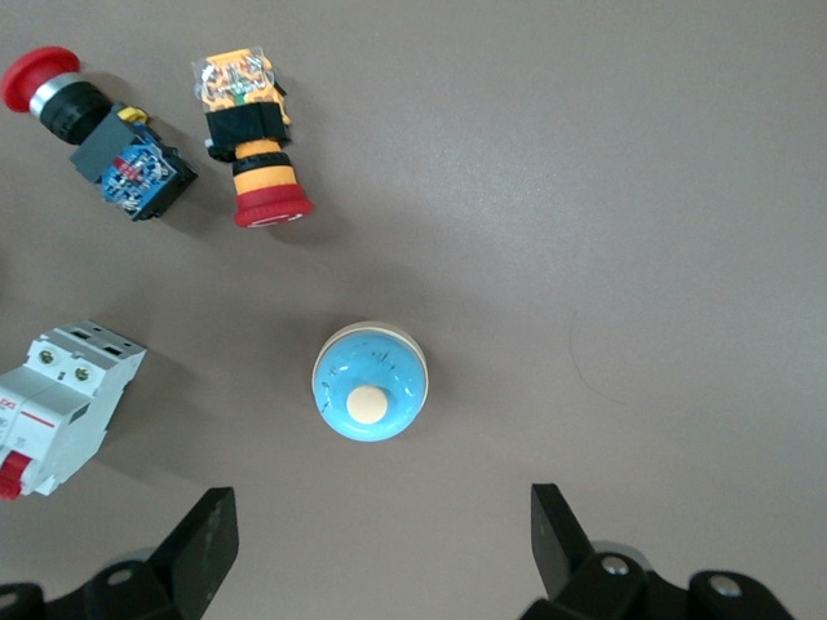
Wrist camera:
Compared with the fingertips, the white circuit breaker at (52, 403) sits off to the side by 0.153 metres left.
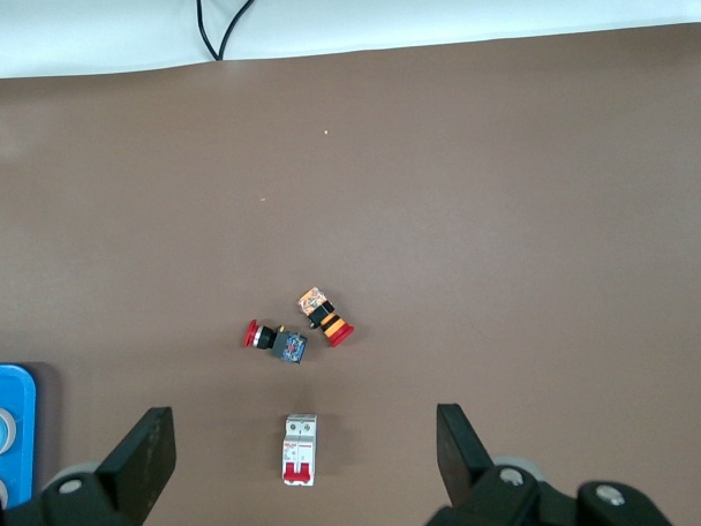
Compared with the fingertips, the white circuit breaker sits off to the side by 0.028 metres left.
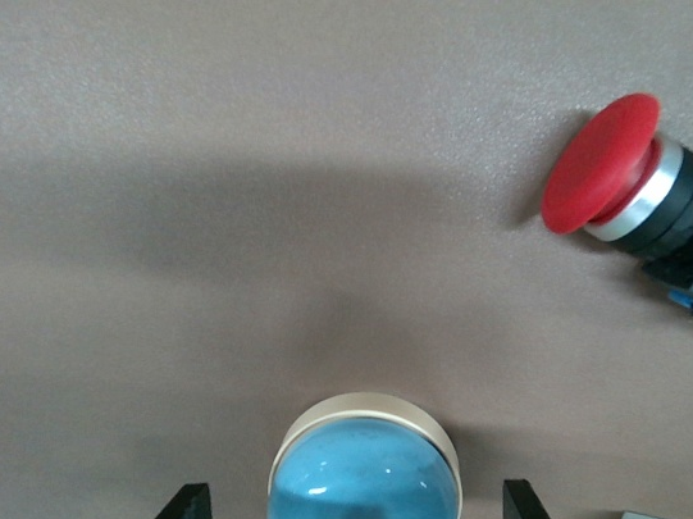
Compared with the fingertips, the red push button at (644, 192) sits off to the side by 0.070 metres right.
